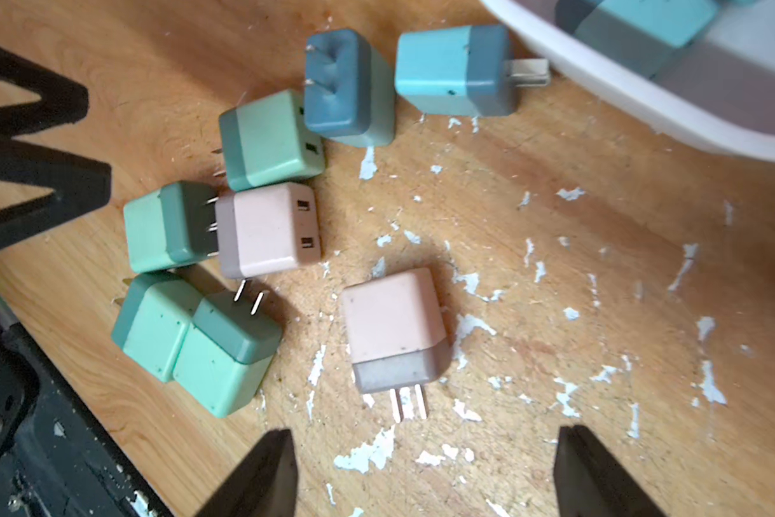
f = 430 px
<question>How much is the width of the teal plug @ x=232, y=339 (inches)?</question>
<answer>Maybe 1.8 inches.</answer>
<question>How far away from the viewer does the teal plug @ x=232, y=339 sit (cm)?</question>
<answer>I'd estimate 21.5 centimeters.</answer>
